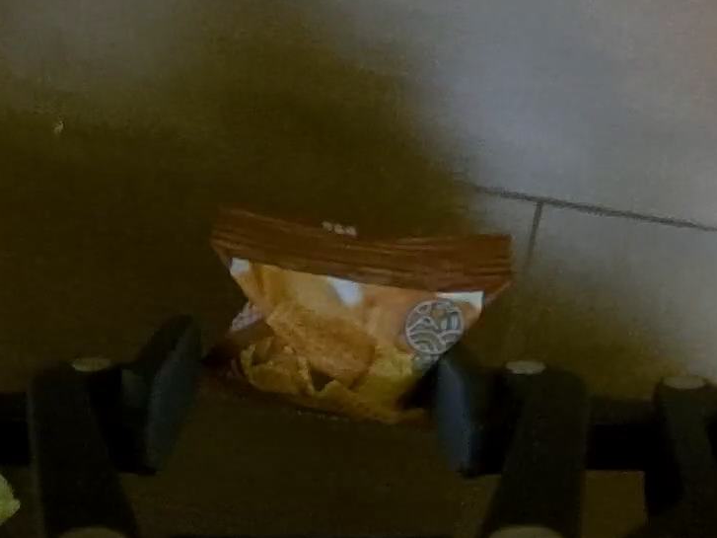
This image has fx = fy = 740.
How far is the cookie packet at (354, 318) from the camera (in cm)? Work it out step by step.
Physical size ≈ 3.0 cm
Edges: (346, 414), (362, 239)
Apparent size = √((362 − 346)² + (414 − 239)²) = 176 px
Depth = focal length × physical size ÷ apparent size = 740 × 3.0 ÷ 176 = 12.6 cm
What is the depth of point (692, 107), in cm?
21.5
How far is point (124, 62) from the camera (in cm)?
22.5
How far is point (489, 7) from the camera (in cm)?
21.5
